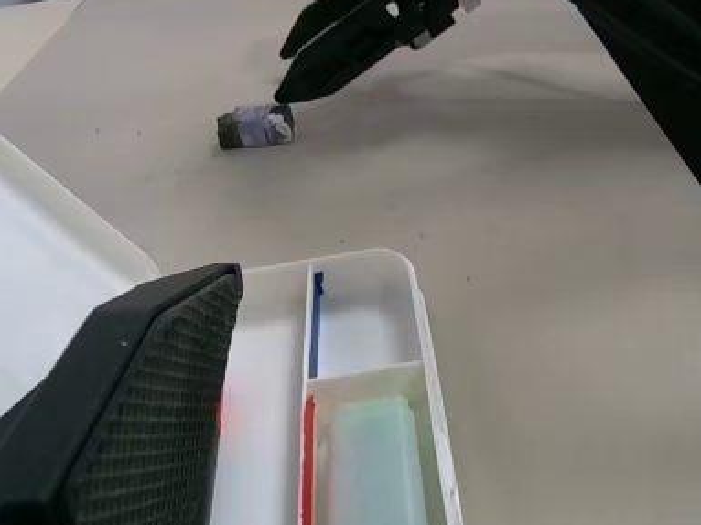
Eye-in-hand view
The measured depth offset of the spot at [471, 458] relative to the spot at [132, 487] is 13.0 centimeters.
